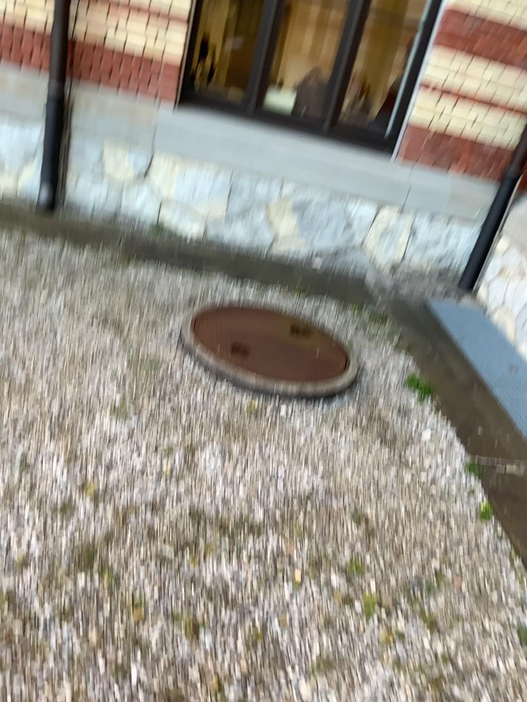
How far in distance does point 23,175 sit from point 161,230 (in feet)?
3.39

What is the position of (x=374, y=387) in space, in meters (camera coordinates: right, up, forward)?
(0.60, -0.20, 3.35)

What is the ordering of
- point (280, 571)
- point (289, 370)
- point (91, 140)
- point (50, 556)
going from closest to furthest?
point (50, 556) → point (280, 571) → point (289, 370) → point (91, 140)

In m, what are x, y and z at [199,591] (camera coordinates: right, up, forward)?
(-0.20, -0.73, 1.87)

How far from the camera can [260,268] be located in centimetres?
457

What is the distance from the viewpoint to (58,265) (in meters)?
3.85

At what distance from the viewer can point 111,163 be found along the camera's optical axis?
14.4ft

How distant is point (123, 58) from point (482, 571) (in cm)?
381

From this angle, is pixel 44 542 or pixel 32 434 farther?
pixel 32 434

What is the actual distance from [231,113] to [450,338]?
2.31 meters

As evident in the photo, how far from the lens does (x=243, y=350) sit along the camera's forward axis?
3221 millimetres

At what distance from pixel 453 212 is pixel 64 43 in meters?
3.02

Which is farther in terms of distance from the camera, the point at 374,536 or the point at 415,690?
the point at 374,536

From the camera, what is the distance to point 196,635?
68.5 inches

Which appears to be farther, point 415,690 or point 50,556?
point 50,556

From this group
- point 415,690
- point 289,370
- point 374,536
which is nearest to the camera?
point 415,690

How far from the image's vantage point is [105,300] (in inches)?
139

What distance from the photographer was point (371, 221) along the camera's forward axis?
4.76 metres

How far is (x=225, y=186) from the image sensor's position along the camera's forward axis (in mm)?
4519

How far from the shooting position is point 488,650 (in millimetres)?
1940

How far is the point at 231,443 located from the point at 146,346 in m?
0.83

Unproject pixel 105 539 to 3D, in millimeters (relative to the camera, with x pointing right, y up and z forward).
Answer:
(-506, -605, 1975)

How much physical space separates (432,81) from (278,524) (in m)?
3.57
